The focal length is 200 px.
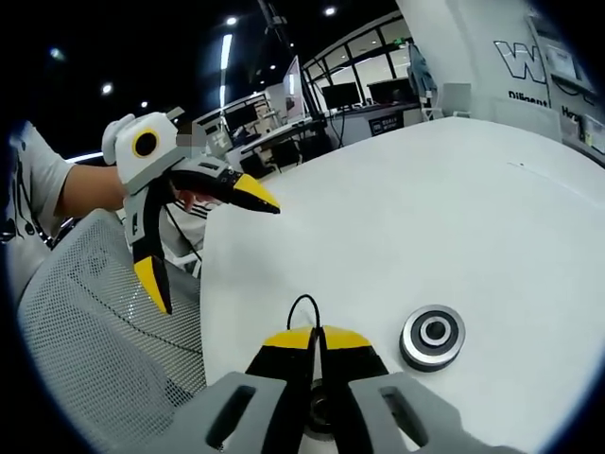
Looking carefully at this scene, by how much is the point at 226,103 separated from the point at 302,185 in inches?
194.55

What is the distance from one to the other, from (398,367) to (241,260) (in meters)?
0.22

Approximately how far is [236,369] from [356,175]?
35.7cm

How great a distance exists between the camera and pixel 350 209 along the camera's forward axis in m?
0.27

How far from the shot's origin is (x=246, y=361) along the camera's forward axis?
0.13 m

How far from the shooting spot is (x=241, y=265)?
0.25 m

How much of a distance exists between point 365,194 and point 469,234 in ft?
0.55

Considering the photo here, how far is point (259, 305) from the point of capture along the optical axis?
0.18 meters

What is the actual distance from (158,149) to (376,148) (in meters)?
0.50

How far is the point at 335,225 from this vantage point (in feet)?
0.82

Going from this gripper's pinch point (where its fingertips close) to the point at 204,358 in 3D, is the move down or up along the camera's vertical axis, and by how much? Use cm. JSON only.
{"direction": "down", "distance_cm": 5.7}

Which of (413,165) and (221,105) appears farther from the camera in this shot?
(221,105)

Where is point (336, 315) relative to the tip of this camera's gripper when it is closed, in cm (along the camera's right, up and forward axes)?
(1.5, -0.4, 2.3)

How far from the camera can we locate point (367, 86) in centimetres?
260.8

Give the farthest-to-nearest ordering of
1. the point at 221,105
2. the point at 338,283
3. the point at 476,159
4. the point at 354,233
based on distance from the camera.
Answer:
the point at 221,105, the point at 476,159, the point at 354,233, the point at 338,283

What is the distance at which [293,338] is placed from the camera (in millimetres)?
85

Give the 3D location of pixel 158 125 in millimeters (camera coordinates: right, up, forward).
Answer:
(-144, 100, 126)

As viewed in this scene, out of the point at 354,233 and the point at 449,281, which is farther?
the point at 354,233

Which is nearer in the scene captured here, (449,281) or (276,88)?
(449,281)

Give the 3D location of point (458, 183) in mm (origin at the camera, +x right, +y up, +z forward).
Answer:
(223, 75, 239)

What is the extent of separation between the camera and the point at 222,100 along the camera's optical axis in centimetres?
366.1

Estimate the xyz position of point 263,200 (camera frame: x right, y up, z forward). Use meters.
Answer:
(-0.041, 0.027, 0.166)

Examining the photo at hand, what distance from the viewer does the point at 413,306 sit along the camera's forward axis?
0.426ft

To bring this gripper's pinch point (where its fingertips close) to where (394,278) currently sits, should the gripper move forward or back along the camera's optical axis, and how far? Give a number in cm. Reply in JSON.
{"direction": "forward", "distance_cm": 3.2}

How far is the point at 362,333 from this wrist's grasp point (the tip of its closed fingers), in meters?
0.04

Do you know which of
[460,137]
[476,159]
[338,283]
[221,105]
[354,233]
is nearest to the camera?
[338,283]

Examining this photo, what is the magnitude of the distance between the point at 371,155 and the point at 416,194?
235mm
